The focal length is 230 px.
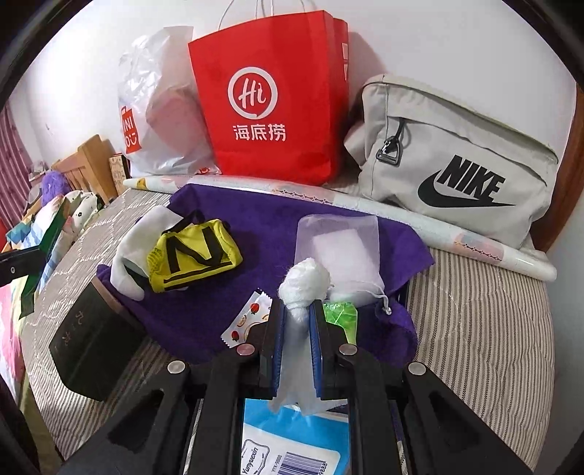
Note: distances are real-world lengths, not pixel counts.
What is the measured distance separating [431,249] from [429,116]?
0.17m

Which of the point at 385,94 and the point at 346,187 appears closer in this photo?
the point at 385,94

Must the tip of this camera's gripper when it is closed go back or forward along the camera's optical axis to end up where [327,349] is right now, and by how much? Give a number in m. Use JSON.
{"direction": "back", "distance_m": 0.049}

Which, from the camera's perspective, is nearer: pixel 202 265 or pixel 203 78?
pixel 202 265

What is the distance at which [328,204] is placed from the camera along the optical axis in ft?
0.88

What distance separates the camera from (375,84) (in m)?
0.22

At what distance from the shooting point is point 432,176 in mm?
226

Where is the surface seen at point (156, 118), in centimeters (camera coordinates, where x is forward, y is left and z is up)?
(29.1, 24.9, 23.0)

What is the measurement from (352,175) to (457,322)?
10.95 inches

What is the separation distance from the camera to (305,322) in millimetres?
112

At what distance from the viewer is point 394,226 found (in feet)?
0.77

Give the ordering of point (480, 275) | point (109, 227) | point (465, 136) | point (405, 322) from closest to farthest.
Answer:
point (405, 322) → point (465, 136) → point (480, 275) → point (109, 227)

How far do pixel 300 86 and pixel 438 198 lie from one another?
225mm

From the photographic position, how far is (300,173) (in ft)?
1.11

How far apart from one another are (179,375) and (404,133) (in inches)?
11.98

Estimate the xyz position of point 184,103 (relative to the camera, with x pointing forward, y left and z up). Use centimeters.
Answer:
(31.9, 21.0, 27.0)

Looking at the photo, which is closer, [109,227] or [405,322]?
[405,322]

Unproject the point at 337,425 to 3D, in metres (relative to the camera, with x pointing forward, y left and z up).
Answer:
(0.099, -0.023, -0.103)

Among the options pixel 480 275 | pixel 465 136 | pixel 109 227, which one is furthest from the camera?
pixel 109 227

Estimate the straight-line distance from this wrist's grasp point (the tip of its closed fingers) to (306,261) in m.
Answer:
0.03

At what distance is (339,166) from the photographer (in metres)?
0.34

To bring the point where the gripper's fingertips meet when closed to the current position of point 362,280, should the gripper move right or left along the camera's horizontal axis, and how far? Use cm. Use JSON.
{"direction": "right", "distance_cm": 5.5}

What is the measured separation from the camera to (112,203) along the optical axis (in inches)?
15.97

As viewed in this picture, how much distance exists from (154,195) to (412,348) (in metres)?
0.50

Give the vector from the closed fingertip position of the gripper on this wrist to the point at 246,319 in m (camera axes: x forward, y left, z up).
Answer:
(0.067, 0.047, -0.029)

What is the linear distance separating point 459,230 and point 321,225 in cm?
17.6

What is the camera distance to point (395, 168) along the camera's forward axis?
249mm
